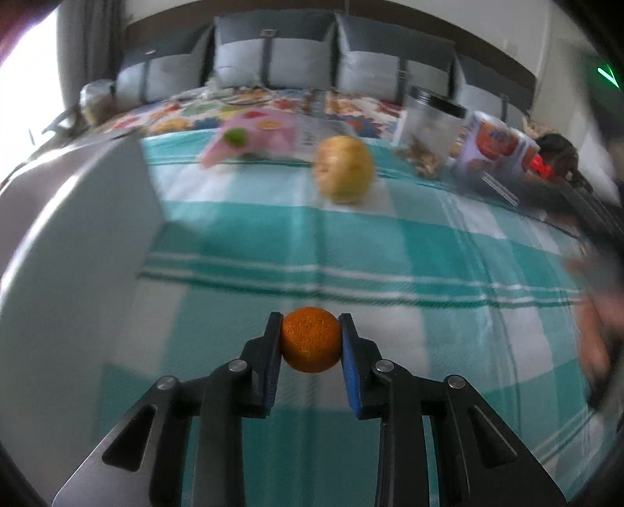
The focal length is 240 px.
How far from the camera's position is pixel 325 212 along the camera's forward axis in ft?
0.747

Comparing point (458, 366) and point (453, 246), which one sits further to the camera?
point (453, 246)

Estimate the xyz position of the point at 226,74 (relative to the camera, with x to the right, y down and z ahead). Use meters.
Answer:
(-0.352, -0.781, 0.761)

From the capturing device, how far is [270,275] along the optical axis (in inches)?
7.00

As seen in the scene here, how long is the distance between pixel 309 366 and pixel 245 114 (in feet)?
1.018

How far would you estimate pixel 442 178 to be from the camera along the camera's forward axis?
30.4 cm

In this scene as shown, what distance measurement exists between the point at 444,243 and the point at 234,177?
238 mm

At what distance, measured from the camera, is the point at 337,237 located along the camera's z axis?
0.682 feet

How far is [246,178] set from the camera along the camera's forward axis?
0.842 feet

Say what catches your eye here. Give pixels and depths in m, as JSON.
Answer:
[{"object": "orange", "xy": [310, 338], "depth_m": 0.099}]

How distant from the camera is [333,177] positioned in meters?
0.208

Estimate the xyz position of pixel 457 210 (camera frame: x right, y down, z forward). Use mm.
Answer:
(186, -59, 256)

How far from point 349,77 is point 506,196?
0.859m

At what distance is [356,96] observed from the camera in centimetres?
83.8

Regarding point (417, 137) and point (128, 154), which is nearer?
point (128, 154)

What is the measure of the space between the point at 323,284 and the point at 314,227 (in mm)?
59

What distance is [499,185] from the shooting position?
30.8cm

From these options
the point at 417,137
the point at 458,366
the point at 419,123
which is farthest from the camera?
the point at 417,137
